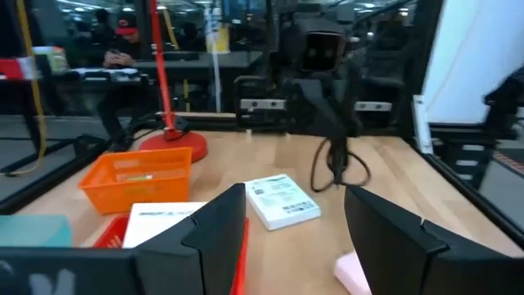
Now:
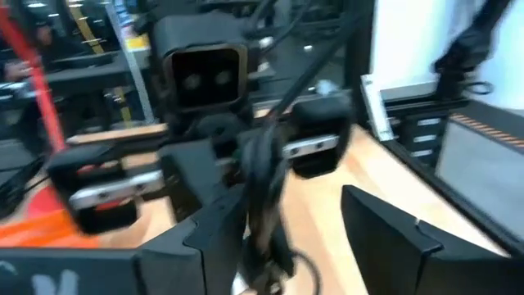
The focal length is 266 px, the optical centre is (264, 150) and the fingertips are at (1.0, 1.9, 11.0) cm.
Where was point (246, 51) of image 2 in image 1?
[345, 41]
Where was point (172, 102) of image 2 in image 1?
[298, 64]
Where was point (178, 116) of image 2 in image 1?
[299, 72]
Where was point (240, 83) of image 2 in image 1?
[337, 59]
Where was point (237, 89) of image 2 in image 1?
[334, 62]
